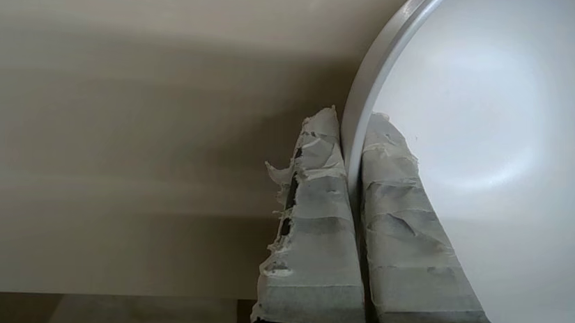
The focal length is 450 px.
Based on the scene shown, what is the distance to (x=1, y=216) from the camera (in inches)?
5.99

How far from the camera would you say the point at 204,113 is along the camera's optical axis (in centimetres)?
15.0

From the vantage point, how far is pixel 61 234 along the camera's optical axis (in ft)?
0.515

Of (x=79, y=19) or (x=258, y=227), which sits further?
(x=258, y=227)

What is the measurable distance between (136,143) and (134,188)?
1.6 centimetres

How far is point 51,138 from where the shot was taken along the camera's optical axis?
0.146 meters

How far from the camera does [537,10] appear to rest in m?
0.124

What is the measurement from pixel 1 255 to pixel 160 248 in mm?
52

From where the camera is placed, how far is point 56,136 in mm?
146

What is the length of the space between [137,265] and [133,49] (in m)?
0.076

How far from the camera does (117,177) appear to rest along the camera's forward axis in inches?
6.01

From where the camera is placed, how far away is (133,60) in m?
0.141

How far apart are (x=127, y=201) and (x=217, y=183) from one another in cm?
3.0

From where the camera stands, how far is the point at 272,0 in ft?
0.460

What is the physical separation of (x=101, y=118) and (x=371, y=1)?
0.093 metres

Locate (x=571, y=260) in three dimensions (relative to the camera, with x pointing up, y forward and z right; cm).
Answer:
(-3.2, 14.3, 9.3)

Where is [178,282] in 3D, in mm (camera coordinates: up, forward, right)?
(-45, 170, -40)

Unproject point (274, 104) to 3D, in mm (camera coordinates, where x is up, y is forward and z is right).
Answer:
(19, 152, -4)
